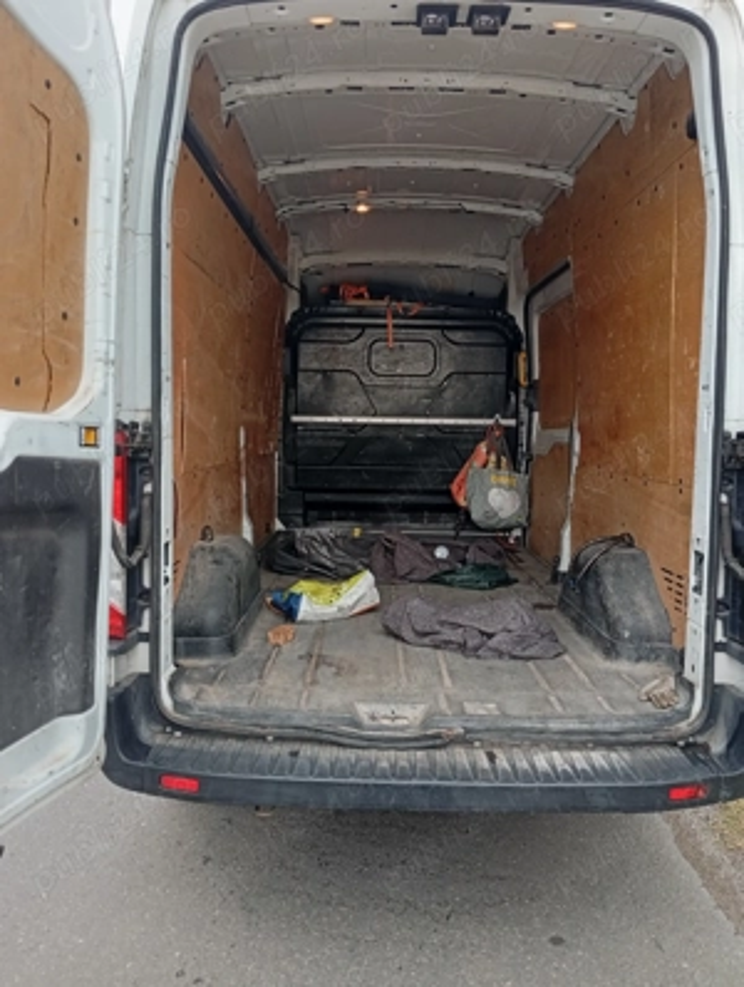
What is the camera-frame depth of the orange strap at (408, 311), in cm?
564.0
